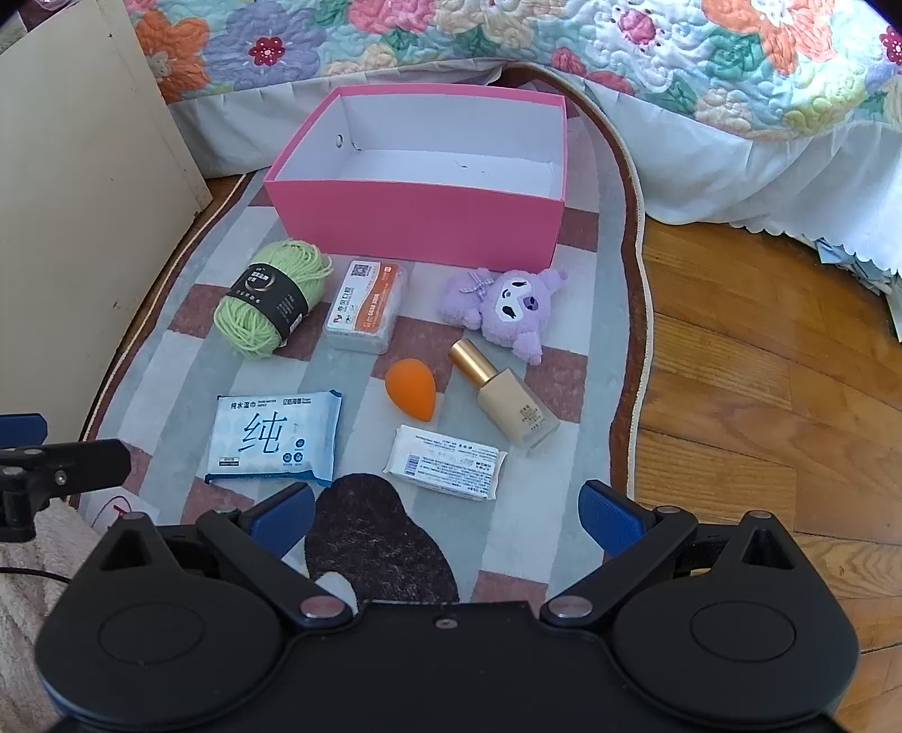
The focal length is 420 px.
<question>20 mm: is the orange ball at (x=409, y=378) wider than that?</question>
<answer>yes</answer>
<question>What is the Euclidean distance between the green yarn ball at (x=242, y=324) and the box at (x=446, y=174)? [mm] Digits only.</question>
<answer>307</answer>
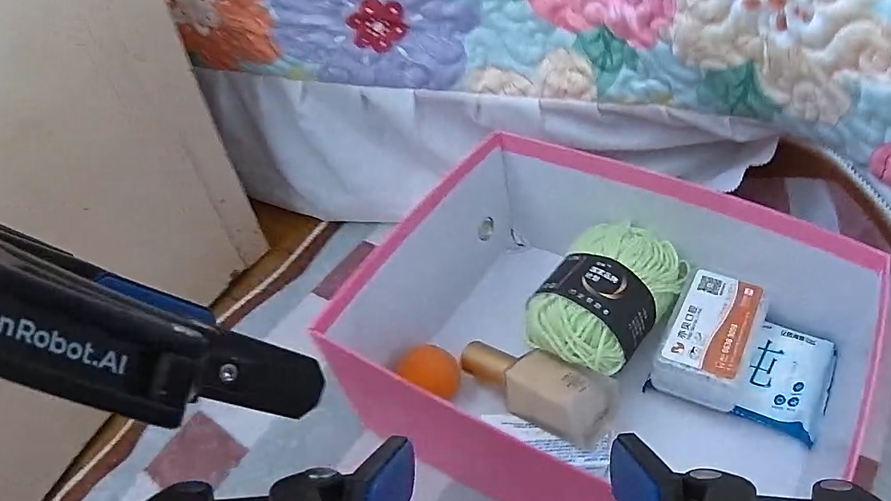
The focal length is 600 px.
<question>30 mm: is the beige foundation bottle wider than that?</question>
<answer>yes</answer>
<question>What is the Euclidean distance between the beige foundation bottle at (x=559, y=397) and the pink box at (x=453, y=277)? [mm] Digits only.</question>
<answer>133</answer>
